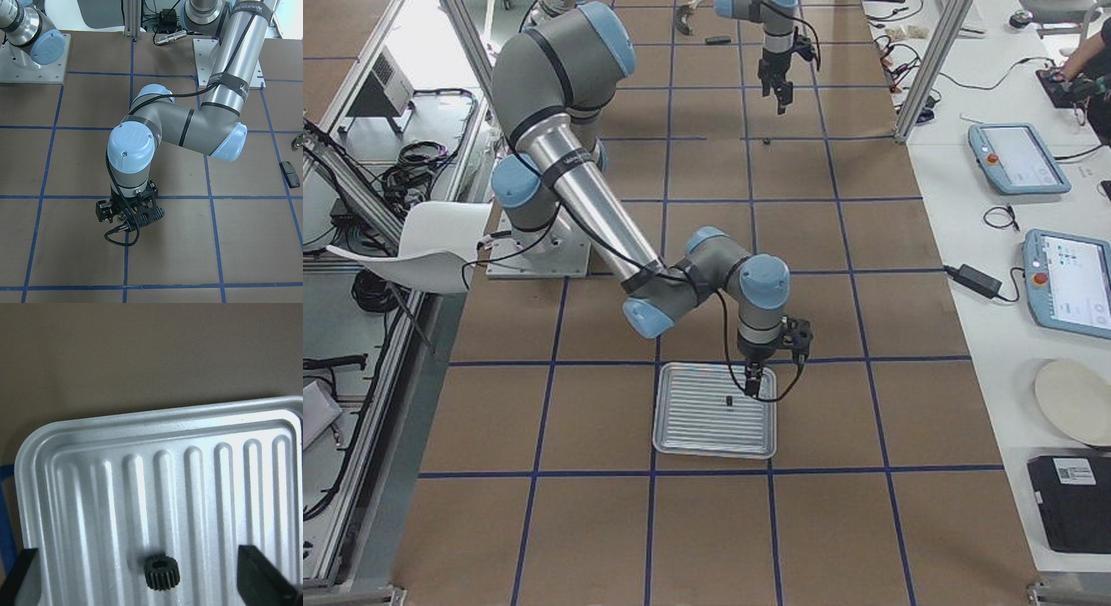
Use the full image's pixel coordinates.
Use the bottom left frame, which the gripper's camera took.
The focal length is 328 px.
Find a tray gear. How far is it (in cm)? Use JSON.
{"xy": [161, 571], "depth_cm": 19.7}
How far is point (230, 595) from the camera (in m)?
0.22
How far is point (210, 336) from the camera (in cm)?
20.5
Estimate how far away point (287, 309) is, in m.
0.21
